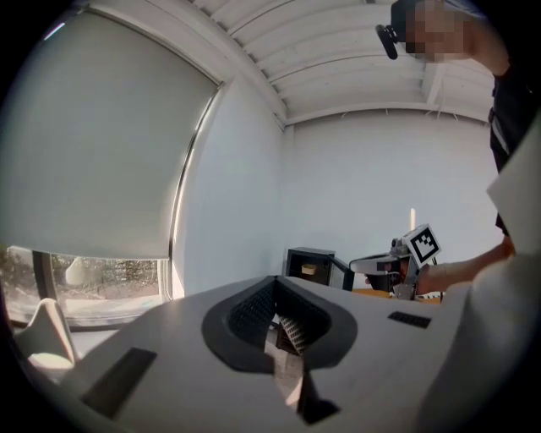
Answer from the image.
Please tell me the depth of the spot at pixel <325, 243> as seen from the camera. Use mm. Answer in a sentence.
It's 1251 millimeters away.
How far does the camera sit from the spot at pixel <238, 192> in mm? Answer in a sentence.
I'd estimate 1021 millimeters.
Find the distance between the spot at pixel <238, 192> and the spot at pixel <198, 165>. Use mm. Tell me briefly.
Approximately 386 millimeters.
